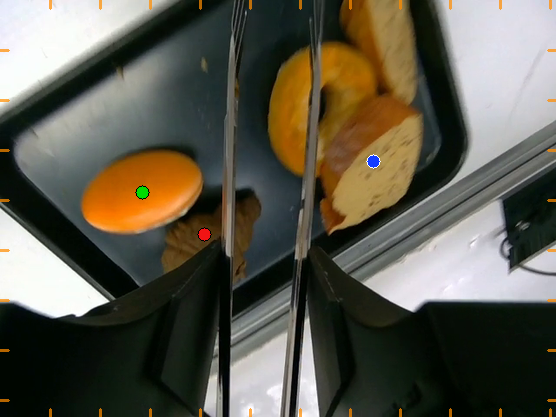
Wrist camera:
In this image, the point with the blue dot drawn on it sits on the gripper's right.
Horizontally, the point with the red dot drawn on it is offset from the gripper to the left.
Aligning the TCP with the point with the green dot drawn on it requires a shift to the left.
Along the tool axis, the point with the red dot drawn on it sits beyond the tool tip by 6.5 centimetres.
